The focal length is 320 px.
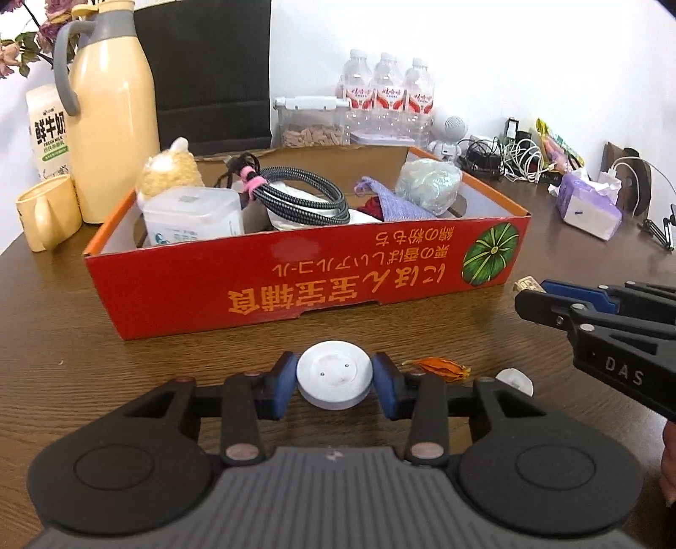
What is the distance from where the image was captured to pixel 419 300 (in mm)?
241

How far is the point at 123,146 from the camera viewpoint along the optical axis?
30.6cm

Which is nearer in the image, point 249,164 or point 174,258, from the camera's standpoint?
point 174,258

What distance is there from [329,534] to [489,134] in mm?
827

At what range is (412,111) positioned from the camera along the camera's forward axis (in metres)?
0.540

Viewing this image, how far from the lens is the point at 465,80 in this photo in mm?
562

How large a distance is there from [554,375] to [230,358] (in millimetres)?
222

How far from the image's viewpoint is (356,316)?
22.3 cm

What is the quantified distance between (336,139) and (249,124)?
0.141 m

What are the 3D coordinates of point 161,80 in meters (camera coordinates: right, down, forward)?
(-0.281, -0.325, 0.372)

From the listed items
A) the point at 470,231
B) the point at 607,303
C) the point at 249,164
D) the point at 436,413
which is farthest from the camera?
the point at 249,164

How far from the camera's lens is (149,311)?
6.95 inches

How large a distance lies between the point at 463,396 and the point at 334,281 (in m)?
0.123

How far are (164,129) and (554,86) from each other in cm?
94.0

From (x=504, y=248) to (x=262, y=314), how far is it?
0.196m

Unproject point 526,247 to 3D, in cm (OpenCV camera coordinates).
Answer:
(23.1, -4.2, 33.2)

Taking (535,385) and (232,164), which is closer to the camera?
(535,385)

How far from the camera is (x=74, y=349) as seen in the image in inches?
6.75

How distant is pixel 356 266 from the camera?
0.201m

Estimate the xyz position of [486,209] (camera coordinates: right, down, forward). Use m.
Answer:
(0.144, -0.070, 0.274)

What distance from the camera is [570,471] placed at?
0.042 m

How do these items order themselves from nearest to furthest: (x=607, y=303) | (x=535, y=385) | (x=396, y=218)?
(x=607, y=303)
(x=535, y=385)
(x=396, y=218)

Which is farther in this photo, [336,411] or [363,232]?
[363,232]
